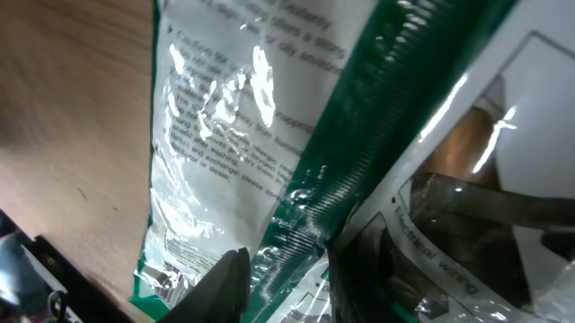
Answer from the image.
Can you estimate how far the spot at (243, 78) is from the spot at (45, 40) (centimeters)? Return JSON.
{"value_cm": 13.4}

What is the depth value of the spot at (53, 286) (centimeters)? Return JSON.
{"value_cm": 35.4}

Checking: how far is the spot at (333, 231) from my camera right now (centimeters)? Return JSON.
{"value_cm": 9.2}

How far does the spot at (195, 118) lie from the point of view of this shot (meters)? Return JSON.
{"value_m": 0.105}

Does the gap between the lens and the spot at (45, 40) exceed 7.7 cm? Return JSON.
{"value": true}

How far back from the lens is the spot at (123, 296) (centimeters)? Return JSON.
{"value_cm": 28.4}

